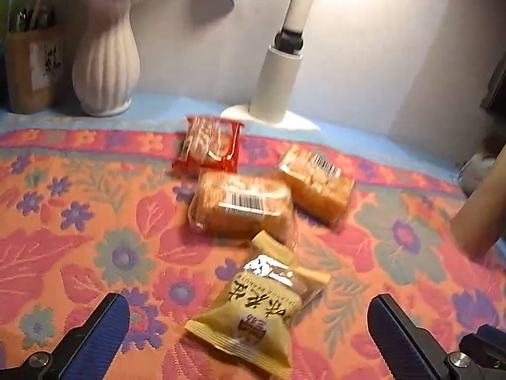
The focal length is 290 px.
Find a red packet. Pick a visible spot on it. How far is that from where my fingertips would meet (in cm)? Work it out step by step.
Where the fingertips would meet: pixel (243, 289), depth: about 13.1 cm
Red packet: pixel (212, 145), depth: about 26.9 cm
Ahead = object depth - fingertip depth = 26.9 - 13.1 = 13.8 cm
Right of the fingertips: about -3.0 cm
Down from the fingertips: about -9.8 cm
Straight-line distance = sqrt(ahead^2 + right^2 + down^2) = sqrt(13.8^2 + (-3.0)^2 + (-9.8)^2) = 17.2 cm
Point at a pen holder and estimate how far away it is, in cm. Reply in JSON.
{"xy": [34, 71], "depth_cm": 28.9}
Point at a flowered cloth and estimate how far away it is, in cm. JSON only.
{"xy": [4, 238], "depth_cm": 17.6}
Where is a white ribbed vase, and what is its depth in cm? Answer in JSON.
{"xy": [104, 62], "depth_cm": 29.2}
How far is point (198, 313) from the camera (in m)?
0.185
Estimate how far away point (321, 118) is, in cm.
47.6
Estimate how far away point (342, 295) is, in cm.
22.0
